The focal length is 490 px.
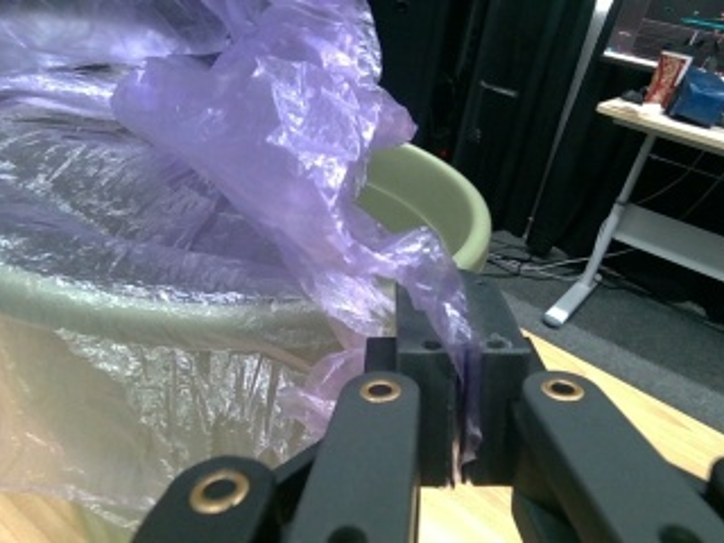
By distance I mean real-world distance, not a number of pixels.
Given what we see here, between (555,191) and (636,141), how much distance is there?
35.8 cm

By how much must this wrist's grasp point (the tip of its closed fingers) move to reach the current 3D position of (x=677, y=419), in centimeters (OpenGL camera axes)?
(25.6, -12.2, -29.3)

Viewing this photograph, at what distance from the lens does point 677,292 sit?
1876 mm

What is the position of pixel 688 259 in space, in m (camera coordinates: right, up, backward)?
(1.164, 0.044, -1.657)

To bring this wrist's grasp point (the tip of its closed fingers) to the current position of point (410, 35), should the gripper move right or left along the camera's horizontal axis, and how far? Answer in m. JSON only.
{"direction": "right", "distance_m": 0.128}

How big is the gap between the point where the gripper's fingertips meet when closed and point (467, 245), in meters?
0.078

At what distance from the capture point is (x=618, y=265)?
6.456 feet

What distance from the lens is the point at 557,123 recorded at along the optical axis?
192.7 centimetres

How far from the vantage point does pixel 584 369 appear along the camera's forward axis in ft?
1.458

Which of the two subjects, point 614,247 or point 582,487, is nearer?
point 582,487

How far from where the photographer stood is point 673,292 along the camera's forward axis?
188.7cm

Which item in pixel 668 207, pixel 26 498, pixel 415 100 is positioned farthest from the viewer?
pixel 668 207

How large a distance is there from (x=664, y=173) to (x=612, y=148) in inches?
8.52

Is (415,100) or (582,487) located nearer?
(582,487)

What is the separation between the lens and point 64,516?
273mm

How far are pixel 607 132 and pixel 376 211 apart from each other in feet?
6.035

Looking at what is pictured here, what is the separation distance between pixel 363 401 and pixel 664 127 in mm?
1476

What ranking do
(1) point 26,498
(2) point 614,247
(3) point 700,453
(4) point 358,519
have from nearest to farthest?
(4) point 358,519 < (1) point 26,498 < (3) point 700,453 < (2) point 614,247

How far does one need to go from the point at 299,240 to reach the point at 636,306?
2.050m

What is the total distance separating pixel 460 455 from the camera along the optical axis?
82mm

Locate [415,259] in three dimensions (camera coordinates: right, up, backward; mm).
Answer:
(12, 3, -108)

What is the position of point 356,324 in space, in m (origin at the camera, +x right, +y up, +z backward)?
(-0.001, -0.010, -0.097)

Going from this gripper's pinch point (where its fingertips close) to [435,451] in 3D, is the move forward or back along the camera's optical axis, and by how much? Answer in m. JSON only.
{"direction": "back", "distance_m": 0.033}

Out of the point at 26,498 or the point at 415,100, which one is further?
the point at 415,100

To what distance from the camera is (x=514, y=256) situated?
6.709 feet

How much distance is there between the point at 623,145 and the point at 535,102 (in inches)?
15.37

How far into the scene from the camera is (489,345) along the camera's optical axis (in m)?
0.079
